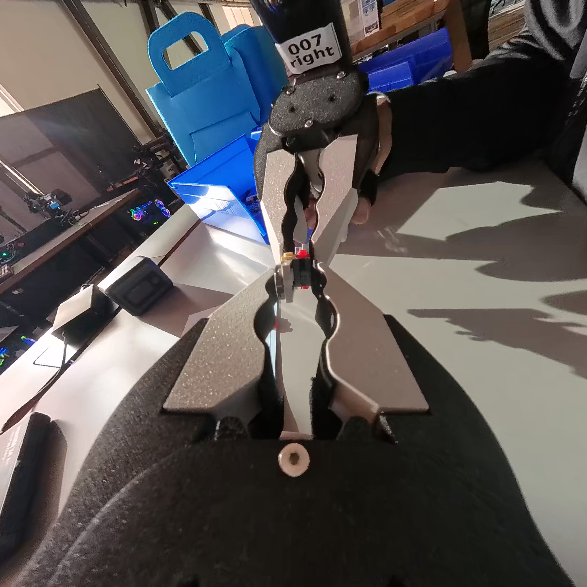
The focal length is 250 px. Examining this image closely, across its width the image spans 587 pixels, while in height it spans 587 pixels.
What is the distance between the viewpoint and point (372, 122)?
0.530ft

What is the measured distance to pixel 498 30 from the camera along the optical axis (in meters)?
3.270

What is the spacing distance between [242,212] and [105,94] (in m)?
5.158

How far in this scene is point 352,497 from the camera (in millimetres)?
45

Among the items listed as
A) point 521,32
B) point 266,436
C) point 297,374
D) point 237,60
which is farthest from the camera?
point 237,60

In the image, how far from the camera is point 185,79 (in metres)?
0.583

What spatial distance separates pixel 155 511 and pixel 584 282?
26.7 centimetres

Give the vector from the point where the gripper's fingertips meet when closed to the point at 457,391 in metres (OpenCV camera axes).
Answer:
(0.045, 0.043, -0.085)

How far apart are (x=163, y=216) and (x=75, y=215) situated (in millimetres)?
1242

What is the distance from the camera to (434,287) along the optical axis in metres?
0.216

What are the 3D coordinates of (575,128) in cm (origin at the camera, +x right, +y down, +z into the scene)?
(26.8, -15.6, 23.4)

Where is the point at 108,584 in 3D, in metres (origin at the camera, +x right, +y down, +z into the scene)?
(-0.028, 0.043, 0.037)

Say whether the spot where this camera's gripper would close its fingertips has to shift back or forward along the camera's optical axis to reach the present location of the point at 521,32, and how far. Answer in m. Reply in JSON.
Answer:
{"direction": "forward", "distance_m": 0.114}

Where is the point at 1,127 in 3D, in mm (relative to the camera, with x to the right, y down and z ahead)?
(-3251, -1844, 2738)

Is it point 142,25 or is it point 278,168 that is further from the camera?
point 142,25

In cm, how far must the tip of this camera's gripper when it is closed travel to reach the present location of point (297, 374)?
9.9

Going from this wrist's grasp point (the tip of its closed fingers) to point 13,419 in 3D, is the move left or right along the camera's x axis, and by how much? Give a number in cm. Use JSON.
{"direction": "left", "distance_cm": 33.7}

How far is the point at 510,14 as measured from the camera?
363.7 cm

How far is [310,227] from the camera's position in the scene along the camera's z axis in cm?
24.9

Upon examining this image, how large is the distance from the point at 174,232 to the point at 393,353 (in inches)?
25.09

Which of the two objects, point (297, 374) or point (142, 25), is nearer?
point (297, 374)

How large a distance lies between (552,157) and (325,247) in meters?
0.309

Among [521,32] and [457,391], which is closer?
[457,391]

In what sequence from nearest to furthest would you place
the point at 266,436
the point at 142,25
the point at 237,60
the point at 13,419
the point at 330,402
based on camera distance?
1. the point at 330,402
2. the point at 266,436
3. the point at 13,419
4. the point at 237,60
5. the point at 142,25

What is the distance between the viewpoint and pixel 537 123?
0.263 meters

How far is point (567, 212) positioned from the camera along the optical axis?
0.718 ft

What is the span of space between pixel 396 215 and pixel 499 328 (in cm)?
18.6
